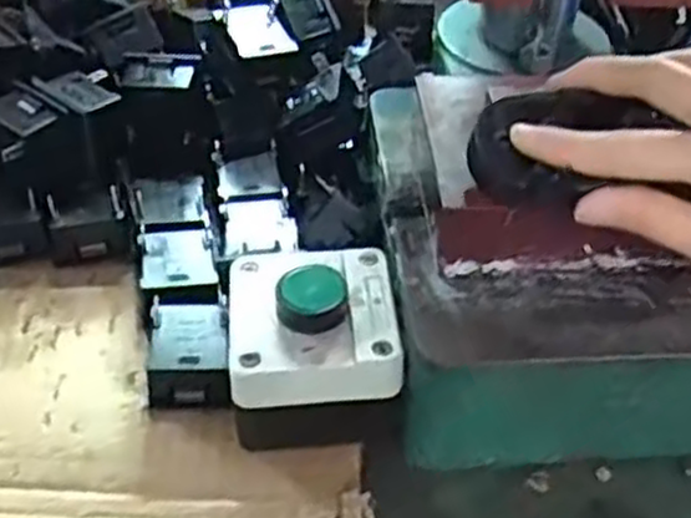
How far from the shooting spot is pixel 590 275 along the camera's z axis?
1.236 ft

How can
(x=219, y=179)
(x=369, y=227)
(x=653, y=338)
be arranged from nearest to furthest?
(x=653, y=338), (x=369, y=227), (x=219, y=179)

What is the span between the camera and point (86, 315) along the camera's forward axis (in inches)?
16.94

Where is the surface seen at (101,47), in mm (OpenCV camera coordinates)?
(-130, -113, 497)

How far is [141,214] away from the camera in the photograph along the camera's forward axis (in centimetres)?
44.5

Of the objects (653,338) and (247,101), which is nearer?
(653,338)

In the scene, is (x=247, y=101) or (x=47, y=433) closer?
(x=47, y=433)

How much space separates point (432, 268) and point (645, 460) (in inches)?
4.94

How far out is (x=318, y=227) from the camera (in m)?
0.443

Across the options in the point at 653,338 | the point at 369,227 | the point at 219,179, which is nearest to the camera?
the point at 653,338

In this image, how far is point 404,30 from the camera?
55.4 cm

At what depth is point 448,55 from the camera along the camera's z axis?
517 mm

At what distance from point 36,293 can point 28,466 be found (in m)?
0.096

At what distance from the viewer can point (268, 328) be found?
0.368 metres

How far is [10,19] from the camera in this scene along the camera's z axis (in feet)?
1.593

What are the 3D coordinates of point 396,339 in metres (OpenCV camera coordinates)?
(0.020, 0.032, 0.364)

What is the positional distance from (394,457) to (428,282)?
0.075 m

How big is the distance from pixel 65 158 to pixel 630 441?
0.952ft

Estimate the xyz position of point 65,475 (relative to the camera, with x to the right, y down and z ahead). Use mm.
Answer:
(-111, 86, 371)

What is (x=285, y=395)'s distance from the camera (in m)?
0.359

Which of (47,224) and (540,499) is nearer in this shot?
(540,499)

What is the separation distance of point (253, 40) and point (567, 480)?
269mm

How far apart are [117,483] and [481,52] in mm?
297
